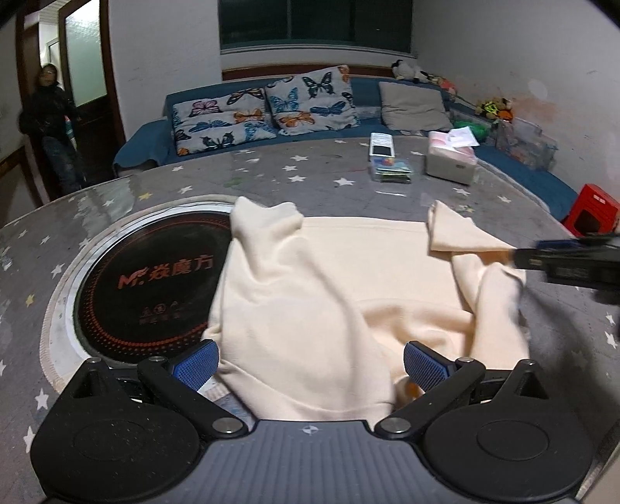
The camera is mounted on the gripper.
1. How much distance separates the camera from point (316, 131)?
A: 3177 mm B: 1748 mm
B
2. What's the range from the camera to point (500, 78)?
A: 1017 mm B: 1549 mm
B
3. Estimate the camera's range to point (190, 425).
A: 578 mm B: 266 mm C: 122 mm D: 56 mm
D
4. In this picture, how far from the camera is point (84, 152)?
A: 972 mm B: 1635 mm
B
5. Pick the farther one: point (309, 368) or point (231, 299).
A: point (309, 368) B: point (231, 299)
B
